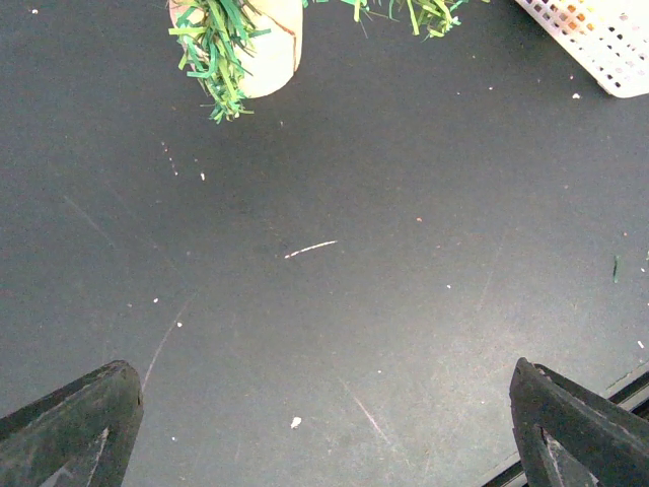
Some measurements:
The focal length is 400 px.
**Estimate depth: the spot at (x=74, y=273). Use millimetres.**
298 millimetres.

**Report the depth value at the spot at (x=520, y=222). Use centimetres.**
33.2 centimetres.

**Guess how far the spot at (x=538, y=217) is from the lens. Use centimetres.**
33.4 centimetres.

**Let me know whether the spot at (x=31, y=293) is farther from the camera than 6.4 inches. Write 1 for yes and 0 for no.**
1

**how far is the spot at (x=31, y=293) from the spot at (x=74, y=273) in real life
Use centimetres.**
3.3 centimetres.

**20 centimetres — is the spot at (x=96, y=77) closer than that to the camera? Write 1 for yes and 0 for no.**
0

